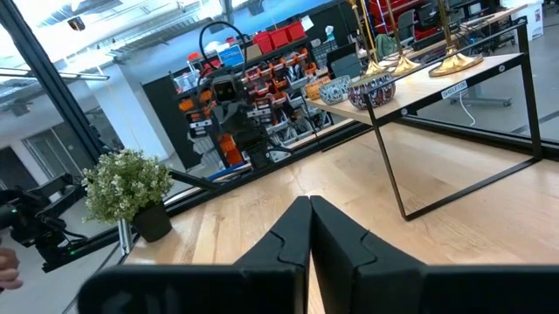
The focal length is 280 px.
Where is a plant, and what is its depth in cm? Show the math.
Pixel: (127, 183)
Endpoints: (124, 149), (129, 220)
Size in the image = √((129 − 124)² + (220 − 149)²) = 71 px
Physical size ≈ 15.4 cm
Depth = focal length × physical size / size in the image = 280 × 15.4 / 71 = 60.7 cm
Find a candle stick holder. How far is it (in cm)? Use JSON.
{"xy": [458, 62], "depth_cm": 38.1}
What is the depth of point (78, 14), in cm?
378.1
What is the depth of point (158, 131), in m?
4.929
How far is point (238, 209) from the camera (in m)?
0.632
